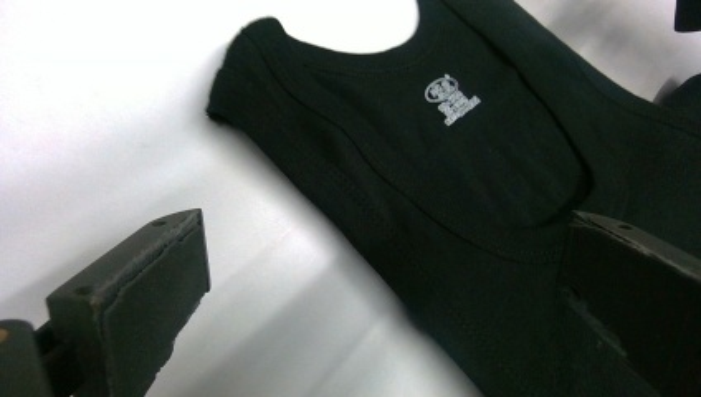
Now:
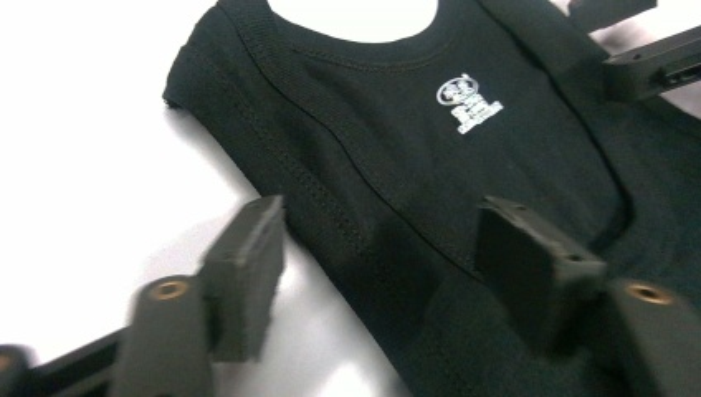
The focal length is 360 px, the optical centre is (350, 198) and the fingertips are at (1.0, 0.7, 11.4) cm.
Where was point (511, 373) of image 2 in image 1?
[501, 312]
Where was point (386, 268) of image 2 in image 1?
[397, 236]
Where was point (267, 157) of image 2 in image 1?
[295, 153]
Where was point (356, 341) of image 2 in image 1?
[381, 293]
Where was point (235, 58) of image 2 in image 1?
[262, 75]
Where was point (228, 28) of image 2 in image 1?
[254, 51]
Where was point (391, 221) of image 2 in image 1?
[397, 199]
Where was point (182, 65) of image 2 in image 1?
[222, 84]
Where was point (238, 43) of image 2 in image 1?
[262, 63]
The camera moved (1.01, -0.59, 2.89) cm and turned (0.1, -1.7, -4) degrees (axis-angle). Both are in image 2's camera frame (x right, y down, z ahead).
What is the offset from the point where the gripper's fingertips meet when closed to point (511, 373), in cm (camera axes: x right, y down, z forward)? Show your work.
Match in image 1: (501, 312)
Lens distortion: small
Without the rotation = (501, 312) rotated by (-0.1, 1.7, 4) degrees = (505, 325)
Disparity in y = 325 - 373 = -48 px
Pixels from centre = 325 - 198 = 127 px
Depth = (focal length * move down - pixels from centre * move ahead) / disparity = (360 * (-0.59) - 127 * 2.89) / (-48) = (-212.4 - 367.03) / (-48) = -579.43 / (-48) = 12.1 cm
Right of the camera = (x - centre x) * depth / focal length = (511 - 350) * 12.1 / 360 = 5.4 cm
Down from the camera = (y - centre y) * depth / focal length = (373 - 198) * 12.1 / 360 = 5.9 cm
Offset = (right, down, depth) - fingertips = (5.4, 5.9, 12.1) - (1.0, 0.7, 11.4) = (4.4, 5.2, 0.7) cm
Between the fingers? no
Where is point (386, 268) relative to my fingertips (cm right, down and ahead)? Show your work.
Match in image 1: (397, 236)
Lens distortion: small
Without the rotation = (397, 236) rotated by (-0.1, 1.7, 4) degrees = (405, 240)
Disparity in y = 240 - 268 = -28 px
Pixels from centre = 240 - 198 = 42 px
Depth = (focal length * move down - pixels from centre * move ahead) / disparity = (360 * (-0.59) - 42 * 2.89) / (-28) = (-212.4 - 121.38) / (-28) = -333.78 / (-28) = 11.9 cm
Right of the camera = (x - centre x) * depth / focal length = (386 - 350) * 11.9 / 360 = 1.2 cm
Down from the camera = (y - centre y) * depth / focal length = (268 - 198) * 11.9 / 360 = 2.3 cm
Offset = (right, down, depth) - fingertips = (1.2, 2.3, 11.9) - (1.0, 0.7, 11.4) = (0.2, 1.6, 0.5) cm
Between the fingers? maybe
